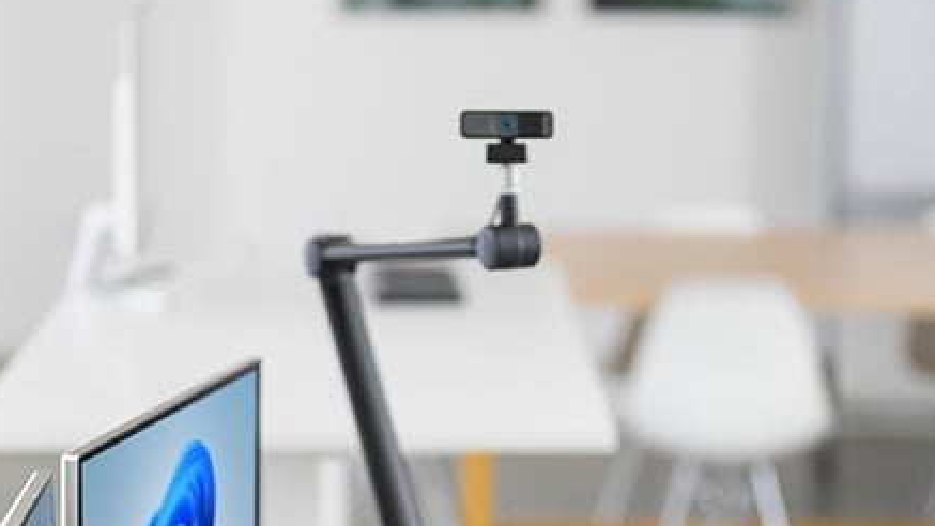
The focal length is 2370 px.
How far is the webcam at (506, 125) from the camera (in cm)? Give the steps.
Edge pixels: (458, 125), (554, 125)
True span ≈ 8.6 cm
Span in pixels = 554 - 458 = 96 px
Depth = focal length * true span / span in pixels = 2370 * 8.6 / 96 = 212.3 cm
